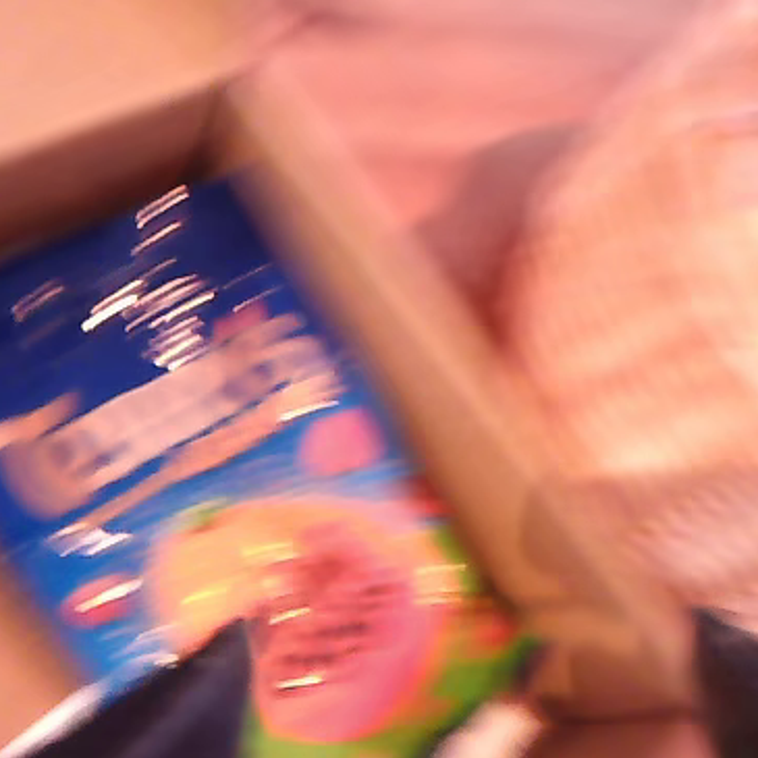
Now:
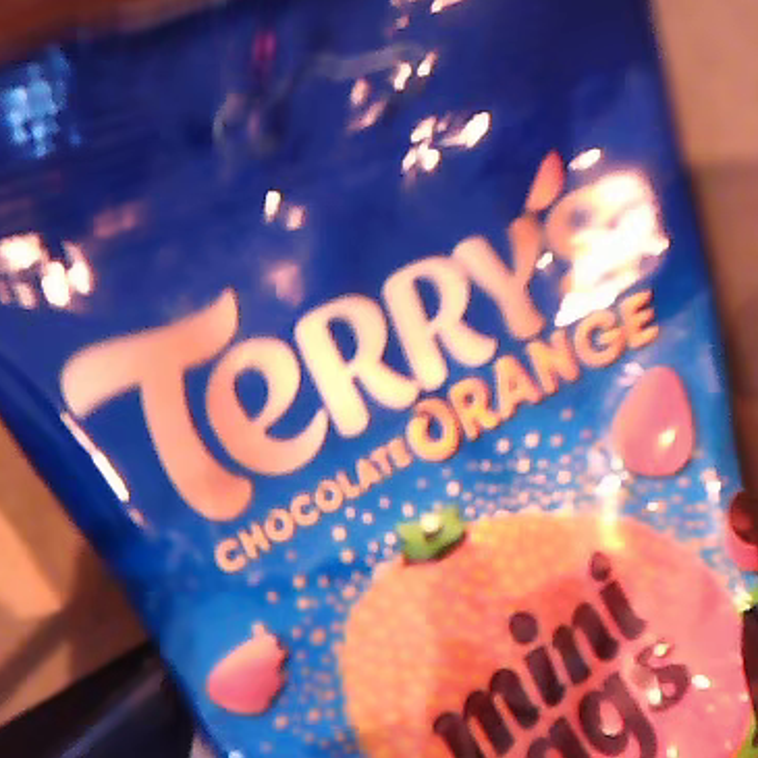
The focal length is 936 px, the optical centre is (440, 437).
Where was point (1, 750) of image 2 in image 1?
on the gripper
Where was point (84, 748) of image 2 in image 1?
on the gripper
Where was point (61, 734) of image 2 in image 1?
on the gripper
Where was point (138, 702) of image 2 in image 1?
on the gripper
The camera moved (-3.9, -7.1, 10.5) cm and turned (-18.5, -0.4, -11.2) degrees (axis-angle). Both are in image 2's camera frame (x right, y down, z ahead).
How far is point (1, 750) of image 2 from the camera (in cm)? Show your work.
In image 1: it moves with the camera, so can't triangulate
Depth ≈ 9.4 cm
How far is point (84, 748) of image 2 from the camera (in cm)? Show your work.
In image 1: it moves with the camera, so can't triangulate
Depth ≈ 9.8 cm
